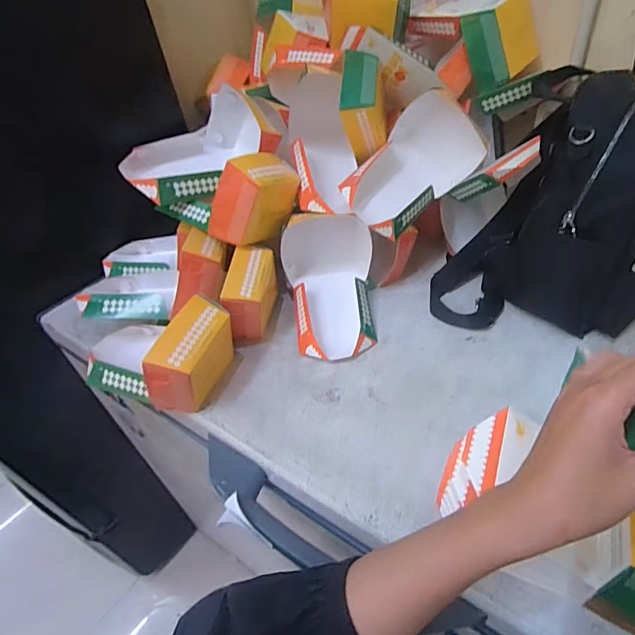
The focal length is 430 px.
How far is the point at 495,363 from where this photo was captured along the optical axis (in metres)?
0.532

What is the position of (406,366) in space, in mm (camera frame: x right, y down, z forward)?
(119, 65, 548)

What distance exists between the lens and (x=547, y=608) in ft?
1.108

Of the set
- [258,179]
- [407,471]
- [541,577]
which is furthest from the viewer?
[258,179]

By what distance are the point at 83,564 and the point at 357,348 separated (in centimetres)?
99.4

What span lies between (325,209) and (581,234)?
0.322 meters

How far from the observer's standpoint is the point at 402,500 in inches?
16.84

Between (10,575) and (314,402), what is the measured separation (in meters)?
0.985

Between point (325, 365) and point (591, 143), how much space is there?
407 mm

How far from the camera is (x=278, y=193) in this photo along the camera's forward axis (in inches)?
22.05

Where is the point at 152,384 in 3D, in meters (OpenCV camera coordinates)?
(-0.168, 0.071, 0.477)

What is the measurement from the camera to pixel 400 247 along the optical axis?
0.605 metres

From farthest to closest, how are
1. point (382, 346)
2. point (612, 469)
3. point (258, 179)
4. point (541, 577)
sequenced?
point (382, 346), point (258, 179), point (541, 577), point (612, 469)

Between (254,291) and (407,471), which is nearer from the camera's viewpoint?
(407,471)

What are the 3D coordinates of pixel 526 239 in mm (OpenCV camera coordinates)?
(278, -103, 528)

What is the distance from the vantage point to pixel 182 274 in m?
0.550

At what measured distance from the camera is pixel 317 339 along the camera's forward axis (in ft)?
1.896

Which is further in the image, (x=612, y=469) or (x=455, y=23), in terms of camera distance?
(x=455, y=23)

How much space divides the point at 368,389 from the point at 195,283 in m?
0.255

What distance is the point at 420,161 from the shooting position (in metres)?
0.612

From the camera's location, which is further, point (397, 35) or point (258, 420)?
point (397, 35)

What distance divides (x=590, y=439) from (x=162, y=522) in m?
1.250

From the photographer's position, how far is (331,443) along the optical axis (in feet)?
1.574
